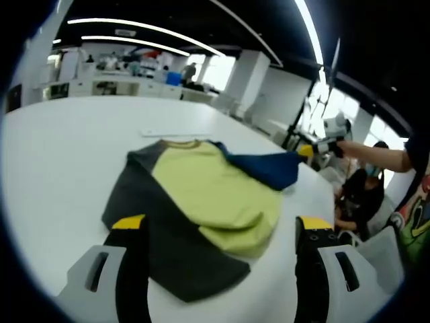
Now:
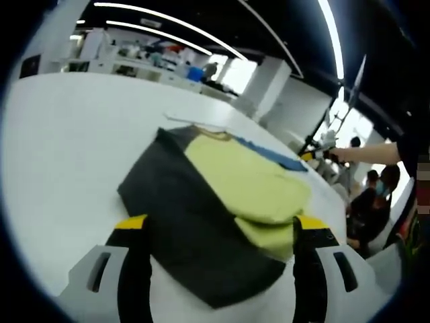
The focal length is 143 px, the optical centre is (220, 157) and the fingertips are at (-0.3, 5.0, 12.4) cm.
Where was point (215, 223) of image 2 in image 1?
[181, 233]
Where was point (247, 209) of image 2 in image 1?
[209, 218]
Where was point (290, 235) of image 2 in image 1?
[252, 238]
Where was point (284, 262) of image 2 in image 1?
[247, 262]
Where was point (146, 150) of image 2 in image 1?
[121, 174]
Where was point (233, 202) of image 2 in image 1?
[195, 213]
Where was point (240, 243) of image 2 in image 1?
[207, 248]
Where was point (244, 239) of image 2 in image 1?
[210, 244]
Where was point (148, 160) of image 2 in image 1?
[122, 184]
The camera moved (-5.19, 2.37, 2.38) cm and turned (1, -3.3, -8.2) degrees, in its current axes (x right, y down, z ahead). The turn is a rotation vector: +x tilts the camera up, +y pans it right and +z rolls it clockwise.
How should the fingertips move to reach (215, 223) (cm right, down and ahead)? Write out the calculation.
Match in image 1: (181, 233)
Lens distortion: too large to triangulate
Depth ≈ 14.5 cm
Right of the camera ≈ -0.6 cm
Down from the camera ≈ 7.1 cm
Offset = (right, down, depth) - fingertips = (-0.6, 7.1, 14.5) - (-0.3, 5.0, 12.4) = (-0.3, 2.1, 2.1) cm
Is that point where the fingertips would close? no
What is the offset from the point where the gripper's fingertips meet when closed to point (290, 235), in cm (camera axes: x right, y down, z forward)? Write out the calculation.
Match in image 1: (252, 238)
Lens distortion: too large to triangulate
Depth ≈ 15.1 cm
Right of the camera ≈ 9.2 cm
Down from the camera ≈ 10.2 cm
Offset = (right, down, depth) - fingertips = (9.2, 10.2, 15.1) - (-0.3, 5.0, 12.4) = (9.5, 5.2, 2.7) cm
Is that point where the fingertips would close? no
